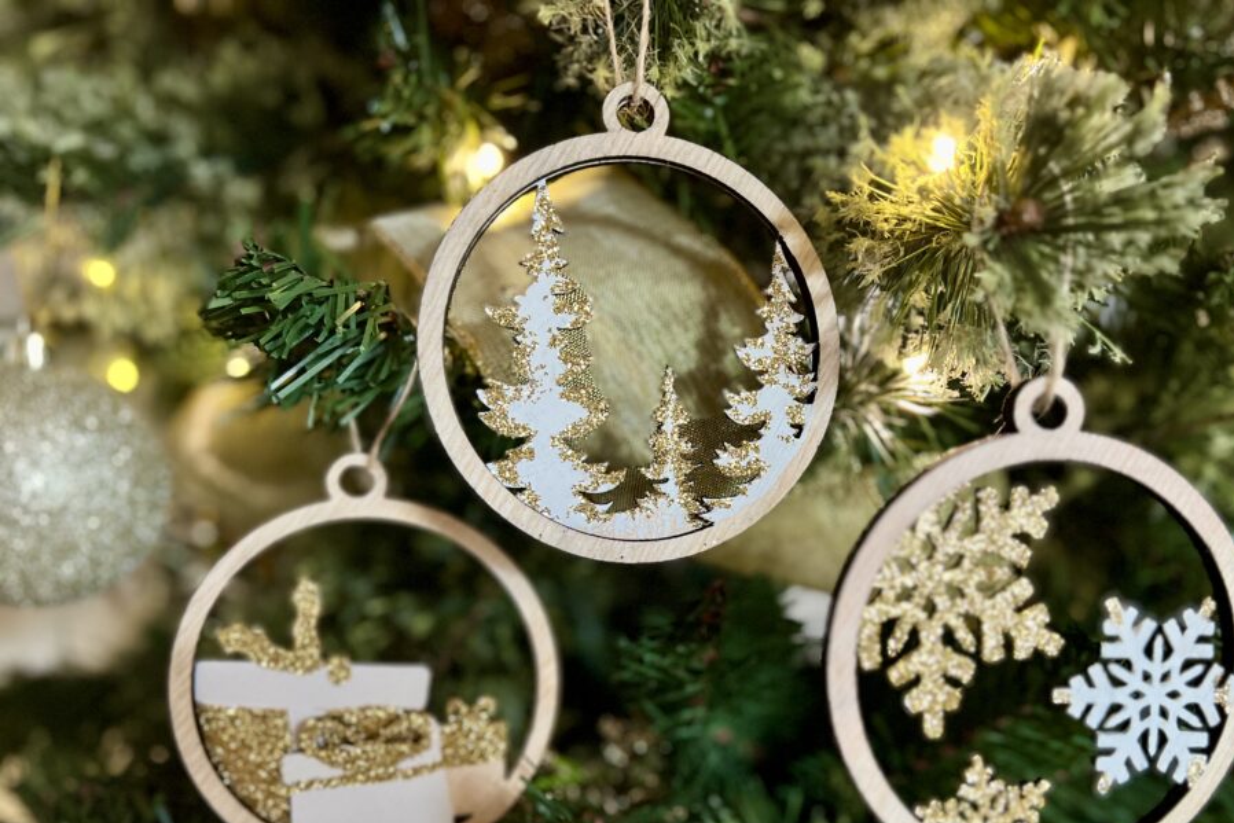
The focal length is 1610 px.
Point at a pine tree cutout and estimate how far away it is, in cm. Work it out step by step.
Position in the image: (547, 385)
Edges: (539, 184), (559, 522)
Apparent size = √((559 - 539)² + (522 - 184)²) = 339 px
True size ≈ 6.2 cm
Depth = focal length · true size / apparent size = 1610 · 6.2 / 339 = 29.4 cm
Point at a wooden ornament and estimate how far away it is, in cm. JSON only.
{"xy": [1029, 625], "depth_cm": 29.8}
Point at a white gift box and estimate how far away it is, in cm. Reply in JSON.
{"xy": [344, 804], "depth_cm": 33.1}
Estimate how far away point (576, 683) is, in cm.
41.6
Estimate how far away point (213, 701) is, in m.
0.326
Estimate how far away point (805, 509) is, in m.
0.341
